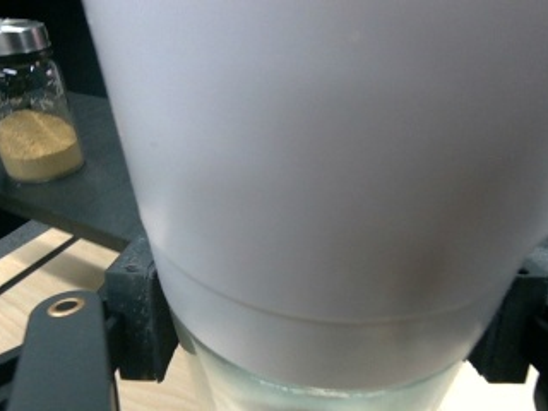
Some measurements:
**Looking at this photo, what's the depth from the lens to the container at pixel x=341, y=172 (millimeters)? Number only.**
39

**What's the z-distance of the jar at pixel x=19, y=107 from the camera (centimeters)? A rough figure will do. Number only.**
25

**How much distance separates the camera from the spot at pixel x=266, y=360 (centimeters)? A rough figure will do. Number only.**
6

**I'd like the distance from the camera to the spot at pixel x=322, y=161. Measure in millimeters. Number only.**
38

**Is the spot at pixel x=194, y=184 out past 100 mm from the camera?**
No.

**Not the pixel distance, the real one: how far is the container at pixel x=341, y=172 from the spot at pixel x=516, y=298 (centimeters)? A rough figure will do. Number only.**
6

